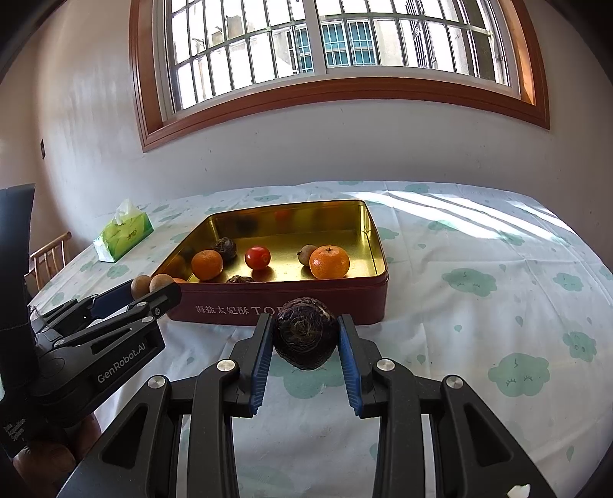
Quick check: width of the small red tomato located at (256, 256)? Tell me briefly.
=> Looks like 3.1 centimetres.
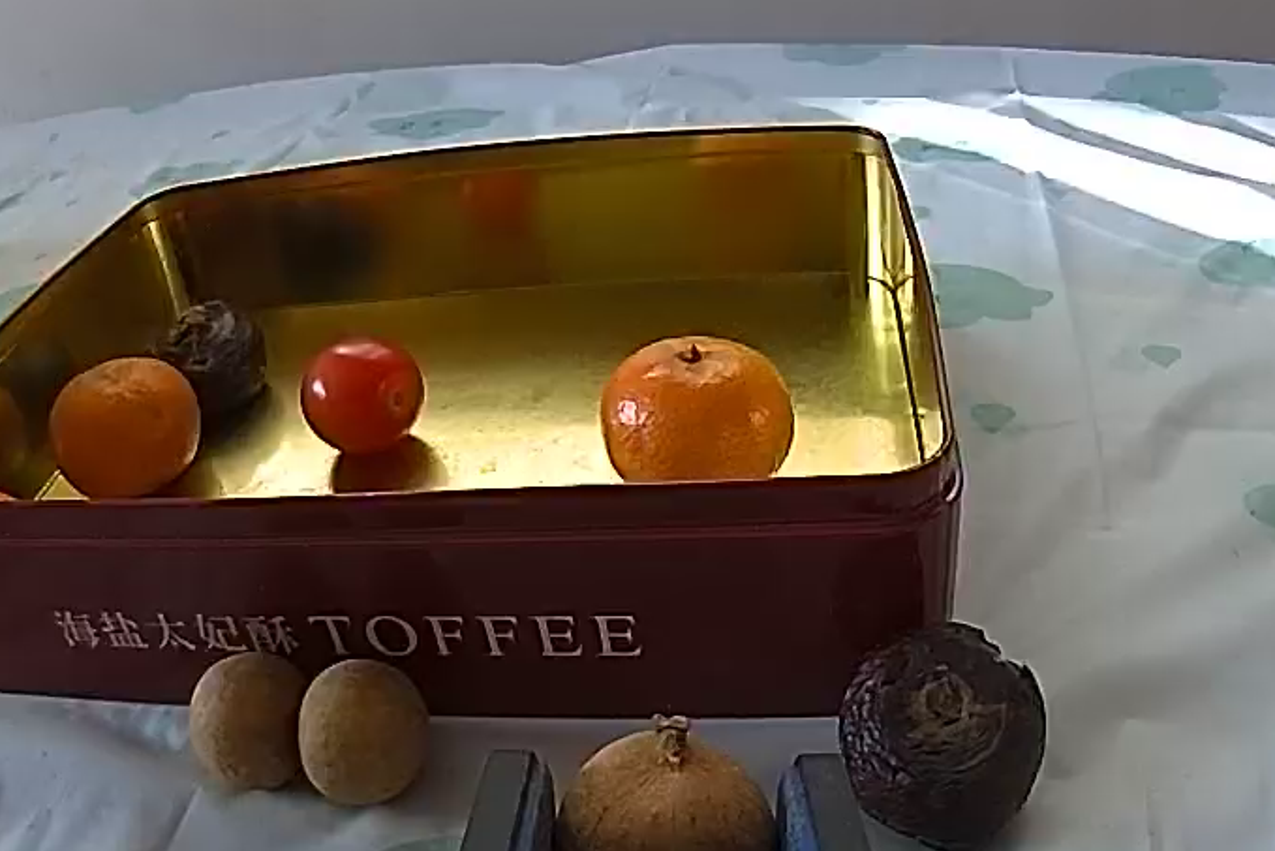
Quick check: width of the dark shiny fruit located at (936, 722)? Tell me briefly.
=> Looks like 3.4 centimetres.
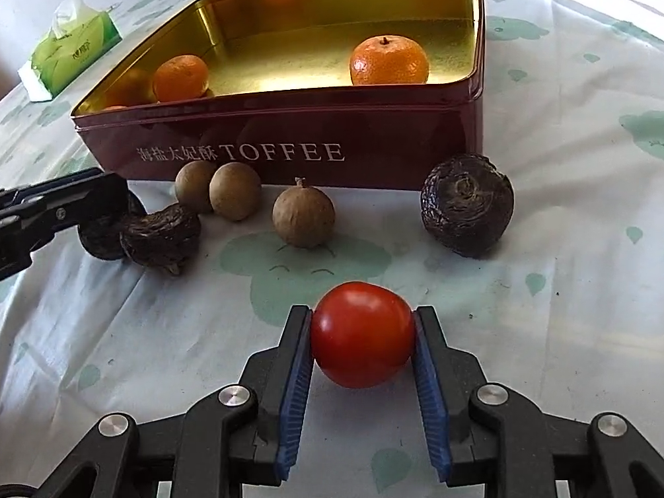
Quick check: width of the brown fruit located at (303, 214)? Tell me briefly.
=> Looks like 2.5 centimetres.
